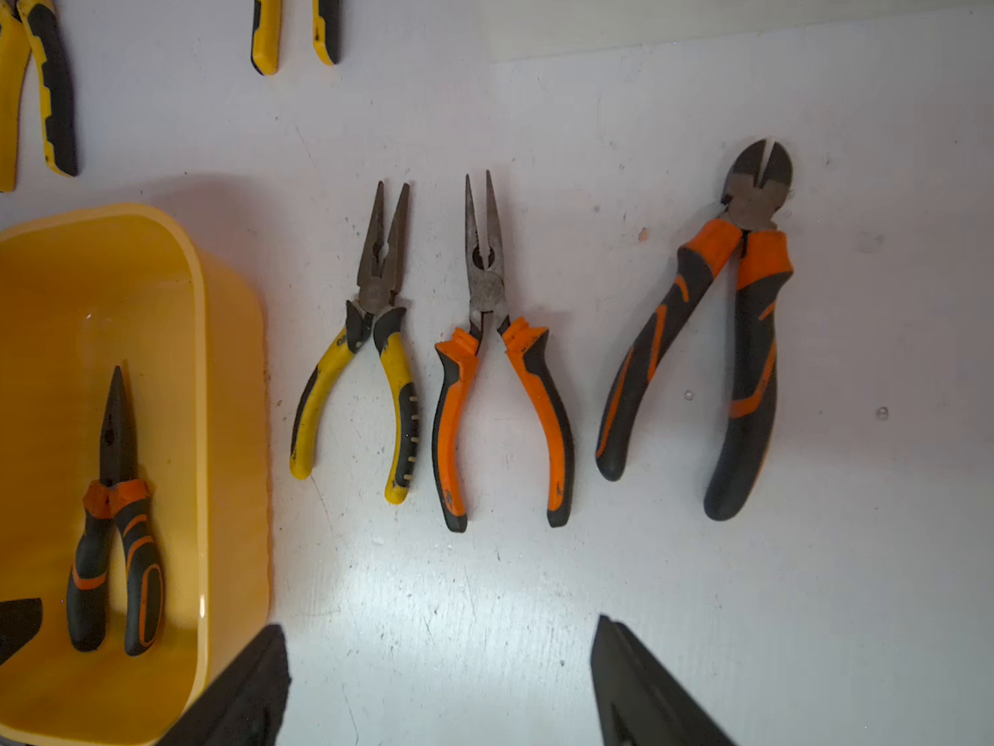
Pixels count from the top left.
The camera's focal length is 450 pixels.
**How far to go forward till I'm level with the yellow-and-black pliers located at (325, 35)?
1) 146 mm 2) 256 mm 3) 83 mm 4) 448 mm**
2

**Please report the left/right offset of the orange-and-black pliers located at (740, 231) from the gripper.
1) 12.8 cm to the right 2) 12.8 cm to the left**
1

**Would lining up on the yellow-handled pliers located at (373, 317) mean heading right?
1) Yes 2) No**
2

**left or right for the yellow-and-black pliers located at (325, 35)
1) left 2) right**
1

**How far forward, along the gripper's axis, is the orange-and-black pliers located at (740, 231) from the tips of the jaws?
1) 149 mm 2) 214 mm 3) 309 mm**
1

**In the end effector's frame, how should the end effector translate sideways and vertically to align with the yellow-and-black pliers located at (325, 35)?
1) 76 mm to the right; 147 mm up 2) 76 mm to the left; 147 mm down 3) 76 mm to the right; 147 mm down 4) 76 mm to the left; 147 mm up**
4

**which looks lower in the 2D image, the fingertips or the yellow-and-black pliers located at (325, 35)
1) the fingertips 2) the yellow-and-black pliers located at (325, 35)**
1

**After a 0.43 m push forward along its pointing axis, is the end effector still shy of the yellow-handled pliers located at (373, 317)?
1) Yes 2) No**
2

